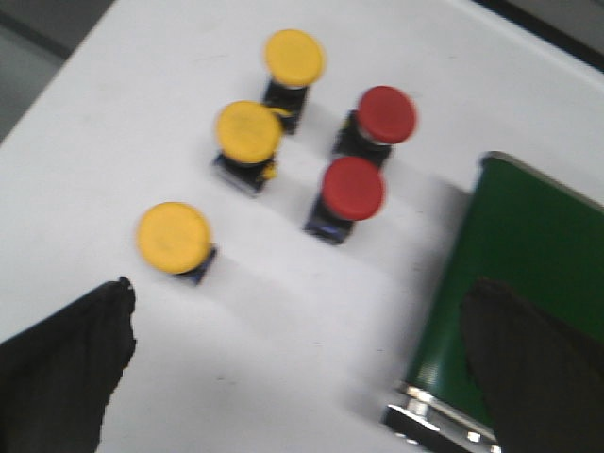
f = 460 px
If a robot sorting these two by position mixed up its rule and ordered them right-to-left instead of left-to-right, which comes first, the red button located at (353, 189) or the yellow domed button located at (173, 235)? The red button.
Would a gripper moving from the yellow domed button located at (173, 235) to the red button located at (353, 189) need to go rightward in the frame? Yes.
